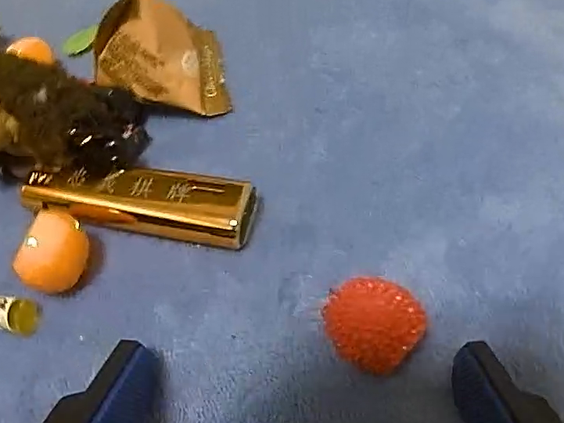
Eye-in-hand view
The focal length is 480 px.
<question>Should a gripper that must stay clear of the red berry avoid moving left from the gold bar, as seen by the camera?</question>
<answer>No.</answer>
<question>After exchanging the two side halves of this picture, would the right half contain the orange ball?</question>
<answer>Yes.</answer>
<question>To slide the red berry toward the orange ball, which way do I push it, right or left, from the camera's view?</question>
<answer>Left.</answer>
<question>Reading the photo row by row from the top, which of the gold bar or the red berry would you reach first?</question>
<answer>The gold bar.</answer>
